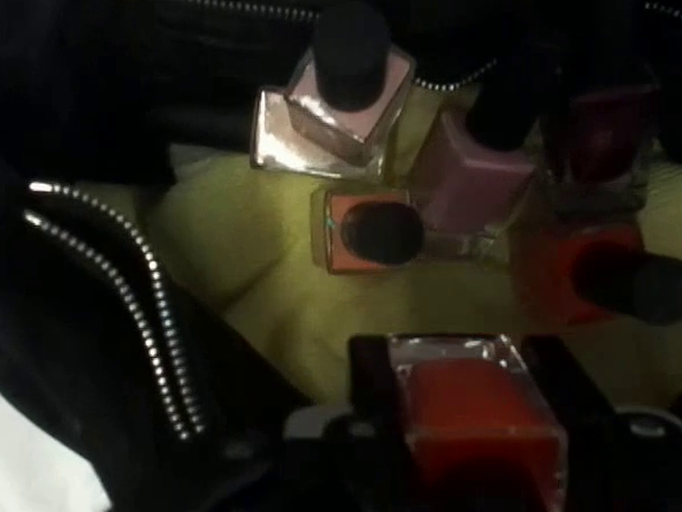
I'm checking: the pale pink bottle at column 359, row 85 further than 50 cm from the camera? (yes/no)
No
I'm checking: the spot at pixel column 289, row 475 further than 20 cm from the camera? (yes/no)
No
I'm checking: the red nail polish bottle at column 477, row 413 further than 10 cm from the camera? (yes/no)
Yes
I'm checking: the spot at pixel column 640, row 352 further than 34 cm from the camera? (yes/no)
No
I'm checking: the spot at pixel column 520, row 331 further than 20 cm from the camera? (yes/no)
Yes
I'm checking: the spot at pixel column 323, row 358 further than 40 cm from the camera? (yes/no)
No
